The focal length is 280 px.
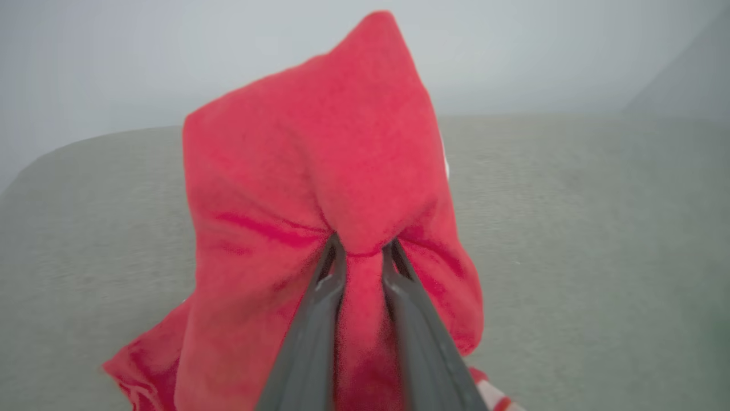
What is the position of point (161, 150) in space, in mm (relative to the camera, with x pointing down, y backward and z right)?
(-52, -301, -219)

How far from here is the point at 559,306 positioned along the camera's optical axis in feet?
0.737

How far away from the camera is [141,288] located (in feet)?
0.723

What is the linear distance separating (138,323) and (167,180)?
5.39 inches

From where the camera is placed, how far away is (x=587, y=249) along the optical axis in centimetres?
25.7

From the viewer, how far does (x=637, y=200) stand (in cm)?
30.2

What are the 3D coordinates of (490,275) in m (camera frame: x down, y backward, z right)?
(0.065, -0.236, 0.108)

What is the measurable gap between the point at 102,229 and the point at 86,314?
77mm

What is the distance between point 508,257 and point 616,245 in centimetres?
11.7

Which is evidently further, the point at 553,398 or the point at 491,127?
the point at 491,127

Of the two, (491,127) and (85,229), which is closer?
(85,229)

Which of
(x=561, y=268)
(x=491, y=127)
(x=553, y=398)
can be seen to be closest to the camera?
(x=553, y=398)

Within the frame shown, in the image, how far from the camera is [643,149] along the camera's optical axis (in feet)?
1.187

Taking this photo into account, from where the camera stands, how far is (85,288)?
22.0 cm

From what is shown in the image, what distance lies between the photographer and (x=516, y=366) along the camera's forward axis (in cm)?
20.0

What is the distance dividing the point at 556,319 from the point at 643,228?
16.1 centimetres

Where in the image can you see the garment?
(319, 172)

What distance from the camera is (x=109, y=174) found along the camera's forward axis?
28.3 centimetres
